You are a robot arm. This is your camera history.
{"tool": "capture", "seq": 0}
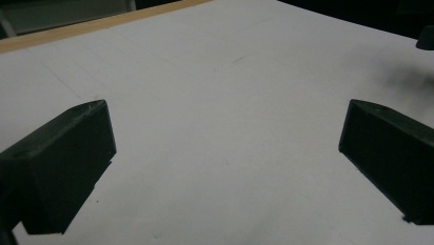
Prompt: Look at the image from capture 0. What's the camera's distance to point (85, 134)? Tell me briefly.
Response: 7.0 cm.

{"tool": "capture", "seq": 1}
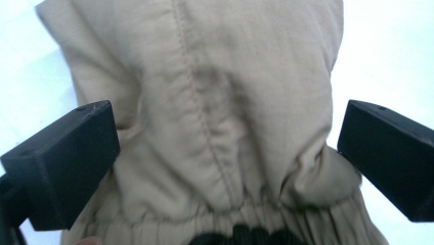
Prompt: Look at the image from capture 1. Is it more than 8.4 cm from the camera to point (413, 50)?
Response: yes

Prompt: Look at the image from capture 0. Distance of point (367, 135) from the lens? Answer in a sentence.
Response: The camera is 7.6 cm from point (367, 135).

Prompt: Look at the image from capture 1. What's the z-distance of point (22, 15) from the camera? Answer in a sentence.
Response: The depth is 14.2 cm.

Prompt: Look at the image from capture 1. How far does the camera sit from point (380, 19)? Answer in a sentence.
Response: The camera is 17.5 cm from point (380, 19).

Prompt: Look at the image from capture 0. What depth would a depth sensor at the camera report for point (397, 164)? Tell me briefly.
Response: Depth: 6.6 cm.

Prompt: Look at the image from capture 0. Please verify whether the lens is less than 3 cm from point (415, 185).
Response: no

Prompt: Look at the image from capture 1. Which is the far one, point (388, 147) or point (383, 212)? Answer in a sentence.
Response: Point (383, 212), it's more distant.

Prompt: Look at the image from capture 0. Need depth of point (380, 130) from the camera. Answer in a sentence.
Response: I'd say 7.1 cm.

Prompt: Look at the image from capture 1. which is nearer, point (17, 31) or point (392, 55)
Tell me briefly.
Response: point (17, 31)

